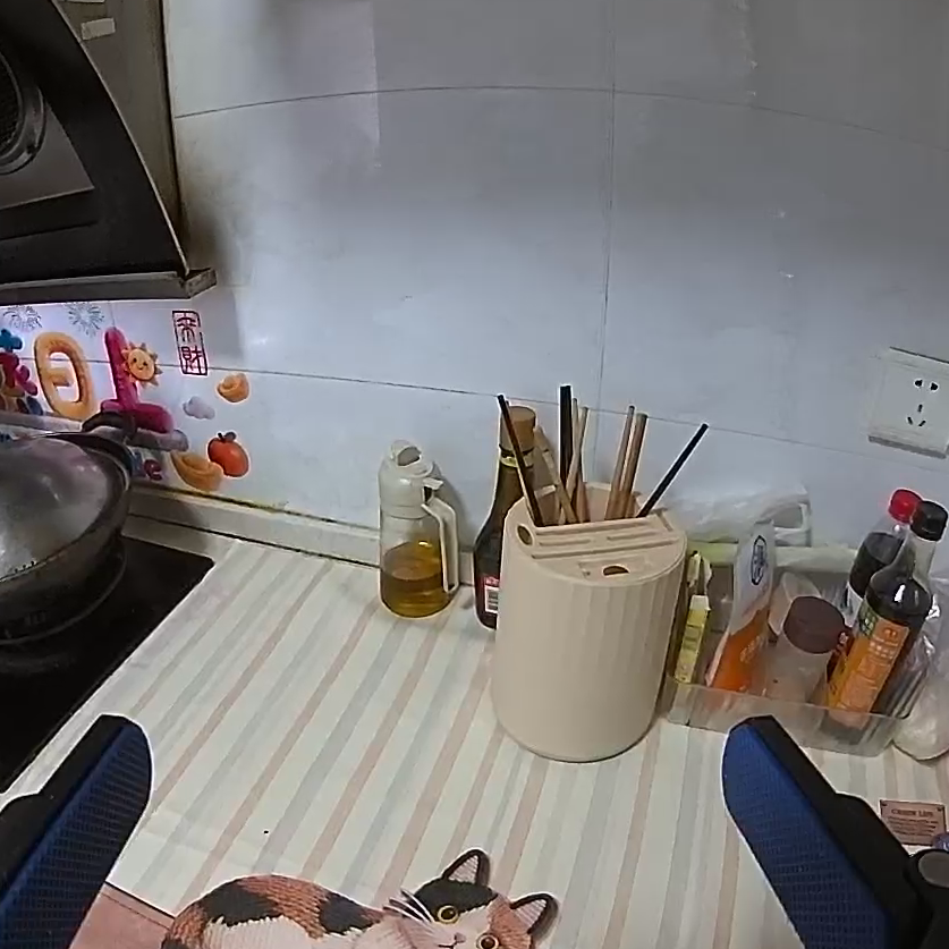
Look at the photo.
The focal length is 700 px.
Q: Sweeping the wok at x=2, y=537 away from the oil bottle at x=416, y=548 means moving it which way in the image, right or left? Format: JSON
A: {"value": "left"}
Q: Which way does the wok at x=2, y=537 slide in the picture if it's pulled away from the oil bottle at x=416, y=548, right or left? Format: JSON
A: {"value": "left"}
